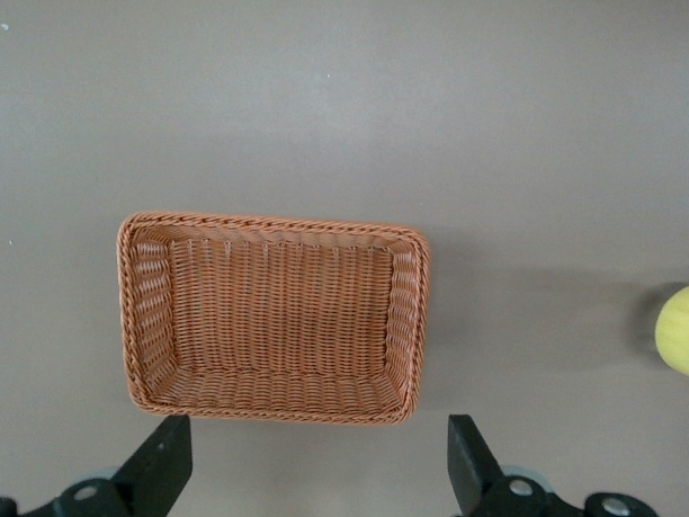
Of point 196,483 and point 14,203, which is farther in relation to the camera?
point 196,483

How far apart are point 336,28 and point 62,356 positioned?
20.83 inches

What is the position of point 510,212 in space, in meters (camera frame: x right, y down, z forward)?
(0.203, -0.056, 0.530)

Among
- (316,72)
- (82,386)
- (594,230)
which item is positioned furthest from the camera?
(82,386)

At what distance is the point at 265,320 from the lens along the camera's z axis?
21.75 inches

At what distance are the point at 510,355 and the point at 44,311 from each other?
601 millimetres

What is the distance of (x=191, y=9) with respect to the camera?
480mm

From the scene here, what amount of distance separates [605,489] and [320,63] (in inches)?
27.10

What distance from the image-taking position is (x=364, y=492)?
610mm

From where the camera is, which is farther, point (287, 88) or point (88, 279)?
point (88, 279)

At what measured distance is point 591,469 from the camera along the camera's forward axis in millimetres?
605

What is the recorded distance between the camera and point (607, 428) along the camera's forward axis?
592 mm

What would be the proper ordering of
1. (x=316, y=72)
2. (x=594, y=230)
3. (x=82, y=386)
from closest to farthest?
(x=316, y=72) → (x=594, y=230) → (x=82, y=386)

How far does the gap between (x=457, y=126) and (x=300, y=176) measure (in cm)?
19.4

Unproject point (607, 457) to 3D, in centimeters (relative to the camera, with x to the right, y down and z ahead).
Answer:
(36.8, 27.9, 60.2)

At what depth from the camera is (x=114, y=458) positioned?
0.595 m

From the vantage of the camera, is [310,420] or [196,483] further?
[196,483]

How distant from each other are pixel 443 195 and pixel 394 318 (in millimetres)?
161

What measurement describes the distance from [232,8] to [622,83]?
0.452 metres

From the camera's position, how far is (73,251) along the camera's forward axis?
1.756 ft

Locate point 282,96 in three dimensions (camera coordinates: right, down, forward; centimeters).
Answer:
(-7.2, -18.6, 50.0)

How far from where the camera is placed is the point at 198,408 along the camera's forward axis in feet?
1.688

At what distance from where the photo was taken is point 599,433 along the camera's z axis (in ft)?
1.947
